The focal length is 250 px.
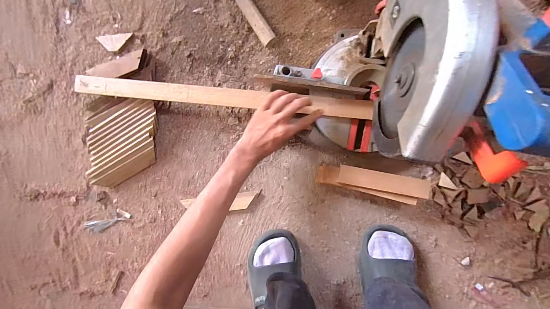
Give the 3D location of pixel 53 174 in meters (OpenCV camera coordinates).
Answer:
(-0.530, 0.049, 0.588)

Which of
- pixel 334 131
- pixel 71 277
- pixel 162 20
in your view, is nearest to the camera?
pixel 334 131

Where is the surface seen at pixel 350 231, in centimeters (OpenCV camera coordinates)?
(16.7, 17.1, 54.4)

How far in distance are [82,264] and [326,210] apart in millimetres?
605

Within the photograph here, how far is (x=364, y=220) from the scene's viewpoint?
0.537m

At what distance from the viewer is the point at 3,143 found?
59.3cm

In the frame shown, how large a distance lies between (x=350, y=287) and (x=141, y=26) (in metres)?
0.740

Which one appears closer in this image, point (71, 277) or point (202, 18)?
point (202, 18)

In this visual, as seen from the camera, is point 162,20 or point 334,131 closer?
point 334,131

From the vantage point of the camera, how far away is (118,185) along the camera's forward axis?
0.575 m

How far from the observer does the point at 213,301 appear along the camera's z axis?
57.6cm

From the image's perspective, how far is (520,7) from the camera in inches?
10.05

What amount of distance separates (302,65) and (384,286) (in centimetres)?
43.5

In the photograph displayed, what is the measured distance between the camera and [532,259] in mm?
516

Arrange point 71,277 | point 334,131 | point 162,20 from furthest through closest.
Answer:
point 71,277 > point 162,20 > point 334,131

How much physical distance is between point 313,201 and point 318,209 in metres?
0.020

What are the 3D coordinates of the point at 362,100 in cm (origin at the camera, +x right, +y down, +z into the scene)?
(17.2, -10.5, 48.0)

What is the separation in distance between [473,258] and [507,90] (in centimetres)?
50.1

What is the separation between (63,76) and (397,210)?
798 millimetres

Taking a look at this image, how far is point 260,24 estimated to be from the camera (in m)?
0.492

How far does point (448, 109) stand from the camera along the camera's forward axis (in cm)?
21.1

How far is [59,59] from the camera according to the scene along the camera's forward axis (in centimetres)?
55.4
